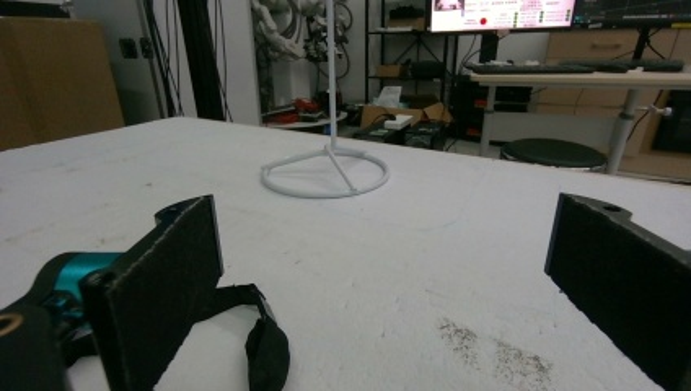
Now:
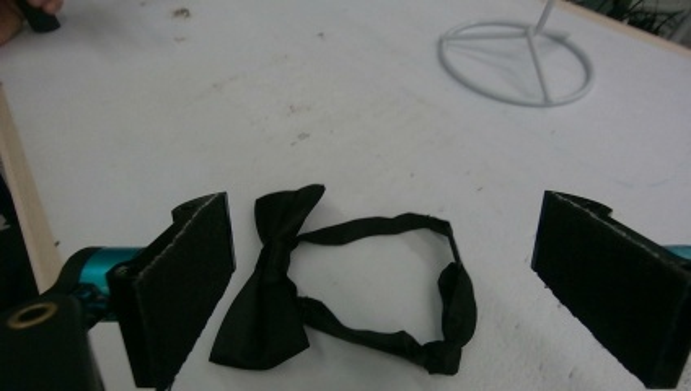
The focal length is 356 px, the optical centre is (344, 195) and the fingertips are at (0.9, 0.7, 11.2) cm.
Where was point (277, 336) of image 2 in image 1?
out of view
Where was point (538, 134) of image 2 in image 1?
[349, 213]
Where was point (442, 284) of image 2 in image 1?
[249, 347]
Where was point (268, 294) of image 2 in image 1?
out of view
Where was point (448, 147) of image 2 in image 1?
[268, 237]
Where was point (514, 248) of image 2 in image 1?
[333, 299]
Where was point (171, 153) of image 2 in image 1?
out of view
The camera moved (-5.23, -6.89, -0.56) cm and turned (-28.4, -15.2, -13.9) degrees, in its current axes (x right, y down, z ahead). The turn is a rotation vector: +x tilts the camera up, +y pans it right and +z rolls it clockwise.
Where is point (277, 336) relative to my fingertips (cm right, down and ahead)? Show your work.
In image 1: out of view, so can't triangulate
Depth ≈ 15.9 cm
Right of the camera = (x − centre x) × depth ÷ focal length = (277 − 344) × 15.9 ÷ 356 = -3.0 cm
Down from the camera = (y − centre y) × depth ÷ focal length = (336 − 195) × 15.9 ÷ 356 = 6.3 cm
Offset = (right, down, depth) − fingertips = (-3.0, 6.3, 15.9) − (0.9, 0.7, 11.2) = (-3.9, 5.6, 4.7) cm
Is that point where the fingertips would close? no
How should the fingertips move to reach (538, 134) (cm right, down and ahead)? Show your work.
In image 1: (349, 213)
Lens distortion: small
Without the rotation = (349, 213) rotated by (28.4, 15.2, 13.9) degrees = (472, 37)
Disparity in y = 37 − 134 = -97 px
Pixels from centre = 37 − 195 = -158 px
Depth = (focal length × move down − pixels from centre × move ahead) ÷ disparity = (356 × (-6.89) − (-158) × (-0.56)) ÷ (-97) = (-2452.84 − 88.48) ÷ (-97) = -2541.32 ÷ (-97) = 26.2 cm
Right of the camera = (x − centre x) × depth ÷ focal length = (538 − 344) × 26.2 ÷ 356 = 14.3 cm
Down from the camera = (y − centre y) × depth ÷ focal length = (134 − 195) × 26.2 ÷ 356 = -4.5 cm
Offset = (right, down, depth) − fingertips = (14.3, -4.5, 26.2) − (0.9, 0.7, 11.2) = (13.4, -5.2, 15.0) cm
Is that point where the fingertips would close? no
